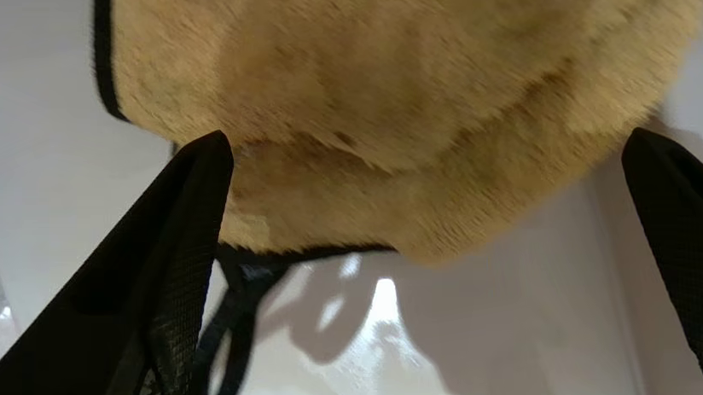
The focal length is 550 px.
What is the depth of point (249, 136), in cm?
16.4
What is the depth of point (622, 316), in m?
0.19
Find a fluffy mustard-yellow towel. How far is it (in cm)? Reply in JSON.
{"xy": [416, 19], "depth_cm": 13.8}
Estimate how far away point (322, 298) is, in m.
0.20
